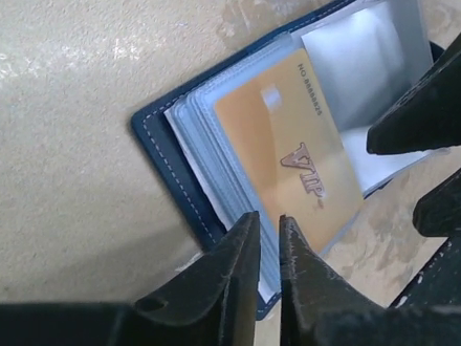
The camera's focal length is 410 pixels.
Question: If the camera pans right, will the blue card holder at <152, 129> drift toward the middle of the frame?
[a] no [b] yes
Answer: a

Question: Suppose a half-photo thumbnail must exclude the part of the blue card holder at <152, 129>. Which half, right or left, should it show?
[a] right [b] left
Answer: a

